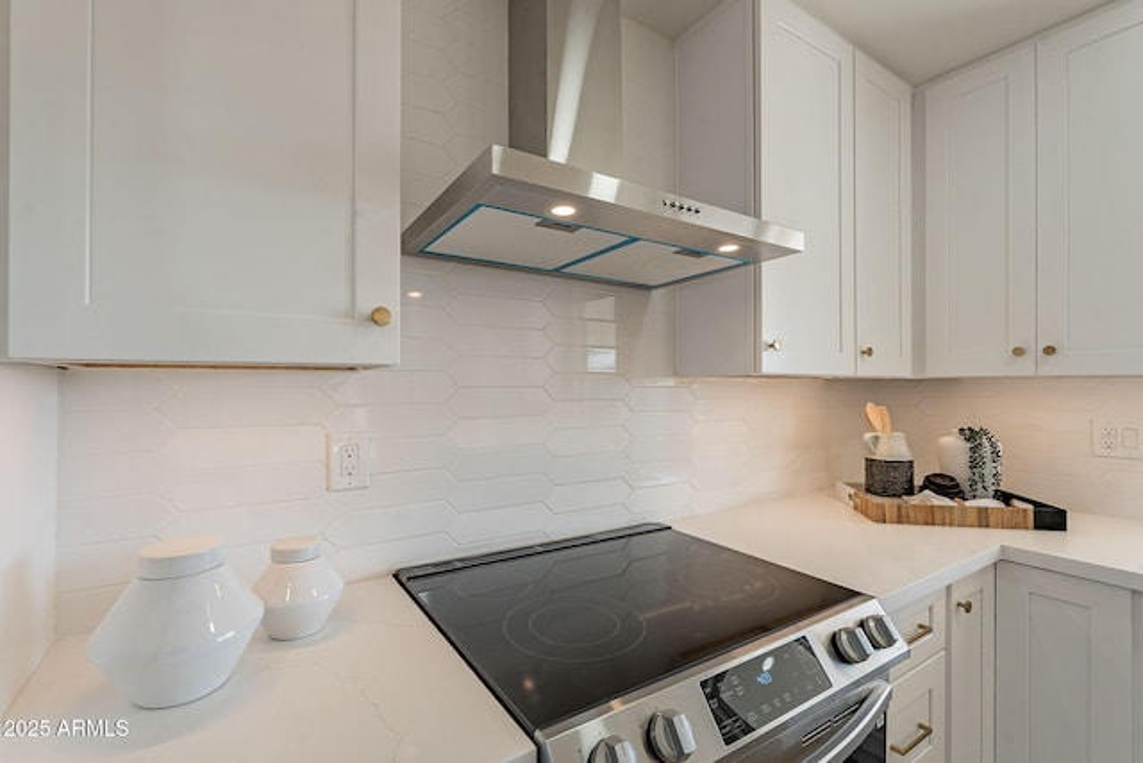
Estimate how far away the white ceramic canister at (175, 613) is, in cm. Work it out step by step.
Endpoints: (221, 546), (130, 702)
Actual size ≈ 23.8 cm
Apparent size = √((221 - 130)² + (702 - 546)²) = 181 px
Focal length ≈ 530 px
Depth = focal length · actual size / apparent size = 530 · 23.8 / 181 = 69.7 cm
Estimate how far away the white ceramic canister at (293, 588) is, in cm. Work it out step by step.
Endpoints: (297, 537), (297, 640)
Actual size ≈ 17.3 cm
Apparent size = 640 - 537 = 103 px
Depth = focal length · actual size / apparent size = 530 · 17.3 / 103 = 89.0 cm
